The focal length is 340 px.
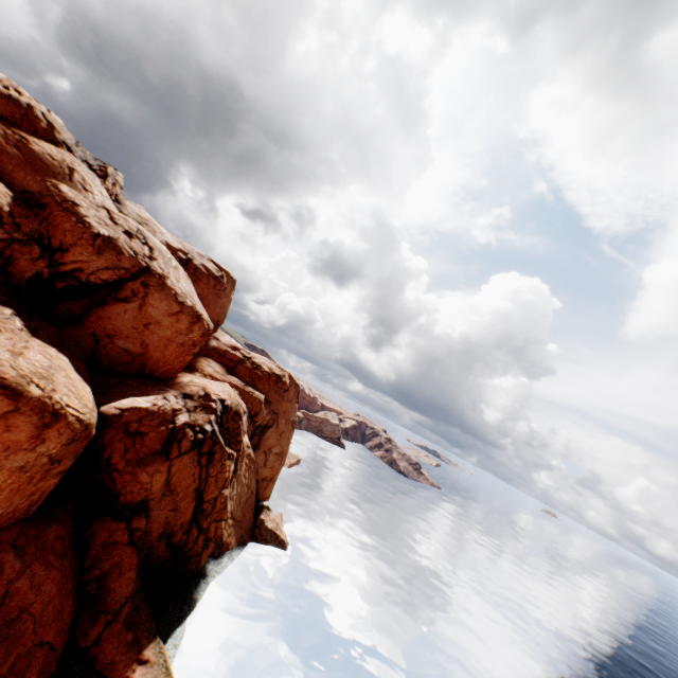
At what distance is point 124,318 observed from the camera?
29.8 m

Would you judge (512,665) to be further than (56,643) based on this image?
Yes

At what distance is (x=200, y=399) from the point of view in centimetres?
3109

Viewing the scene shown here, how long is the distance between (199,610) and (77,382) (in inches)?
844

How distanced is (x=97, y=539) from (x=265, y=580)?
19792 mm

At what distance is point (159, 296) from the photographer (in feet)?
102

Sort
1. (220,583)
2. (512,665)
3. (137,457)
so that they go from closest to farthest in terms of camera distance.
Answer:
(137,457) → (220,583) → (512,665)

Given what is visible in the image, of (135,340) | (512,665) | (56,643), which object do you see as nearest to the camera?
(56,643)

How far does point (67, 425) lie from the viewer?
19688 mm

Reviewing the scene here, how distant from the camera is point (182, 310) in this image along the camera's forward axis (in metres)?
32.8

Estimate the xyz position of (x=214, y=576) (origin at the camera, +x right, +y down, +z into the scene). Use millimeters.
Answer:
(-12014, 22954, 32719)

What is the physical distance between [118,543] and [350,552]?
37192 mm

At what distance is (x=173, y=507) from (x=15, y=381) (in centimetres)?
1533

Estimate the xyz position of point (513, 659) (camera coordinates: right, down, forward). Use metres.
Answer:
(23.12, 42.51, 44.97)

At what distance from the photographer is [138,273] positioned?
29.7m

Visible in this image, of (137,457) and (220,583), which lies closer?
(137,457)

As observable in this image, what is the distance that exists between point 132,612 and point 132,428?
12.0 meters

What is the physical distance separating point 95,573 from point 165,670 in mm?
7720

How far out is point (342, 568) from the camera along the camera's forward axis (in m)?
45.8

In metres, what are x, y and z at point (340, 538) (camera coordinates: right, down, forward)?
(0.25, 31.74, 53.88)

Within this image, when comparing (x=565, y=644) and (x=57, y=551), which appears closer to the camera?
(x=57, y=551)

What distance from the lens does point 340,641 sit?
32.8 metres

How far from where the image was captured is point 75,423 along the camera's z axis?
20.2m
